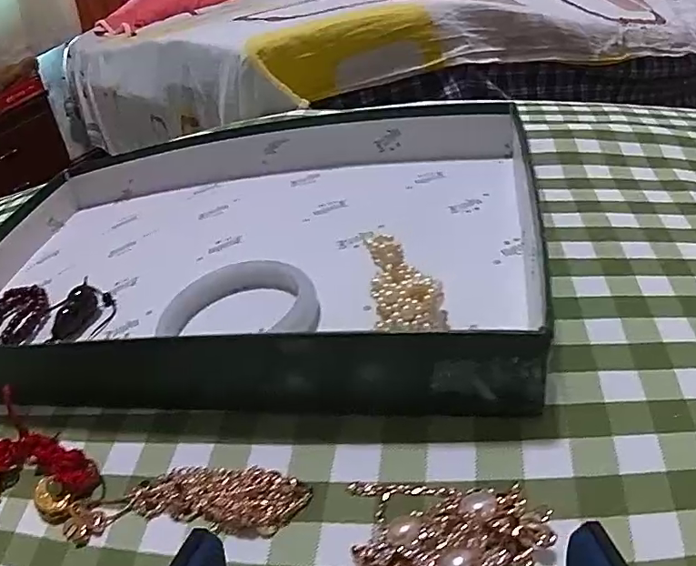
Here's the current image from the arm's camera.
Q1. Guess how far the point at (544, 149) is from the lens. I need it in centimeters. No need to be exact. Leave out the unit.
A1. 32

Q2. Say whether the point at (356, 453) is located less than 10 cm from the camera that shot this. Return a boolean.
A2. False

Q3. How far into the scene is the point at (393, 426), counting from the camera? I need it in centimeters. No need to be exact. Leave out the unit.
A3. 17

Q4. Give me the range from the camera to the point at (556, 294). I need it in centimeters. No need to be exact. Leave out the unit.
A4. 21

Q5. Is the point at (0, 563) or is the point at (115, 62) the farther one from the camera?
A5. point at (115, 62)

Q6. How far is the point at (356, 453) from the point at (544, 149)? I need it in centimeters. No need to be exact. Leave out the unit.
A6. 24

